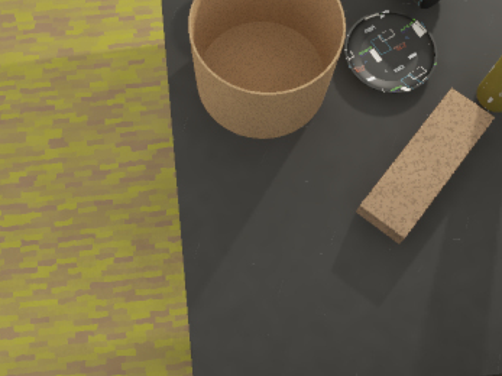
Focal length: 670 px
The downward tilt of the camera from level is 72°.
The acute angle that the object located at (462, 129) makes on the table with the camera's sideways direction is 51°.
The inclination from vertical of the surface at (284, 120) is 1°.
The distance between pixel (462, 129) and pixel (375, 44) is 18 centimeters.
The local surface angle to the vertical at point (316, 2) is 1°.
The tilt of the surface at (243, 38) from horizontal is 0°.
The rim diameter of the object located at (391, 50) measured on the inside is 13 centimeters.
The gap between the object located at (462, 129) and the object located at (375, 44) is 3 centimeters.
